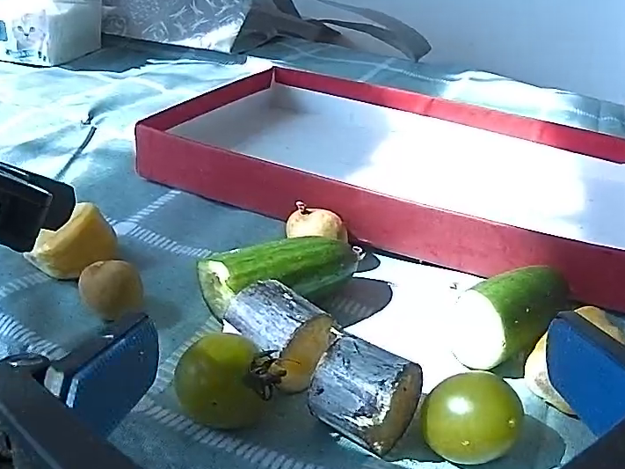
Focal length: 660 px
Out of the red-walled box and the cucumber stub near x=503, y=313, which is closer in? Use a full sentence.
Of the red-walled box and the cucumber stub near x=503, y=313, the shallower in depth is the cucumber stub.
Quick check: width of the cucumber stub near x=503, y=313? (Unit: cm) Use a full sentence.
The span of the cucumber stub near x=503, y=313 from edge to edge is 3.7 centimeters.
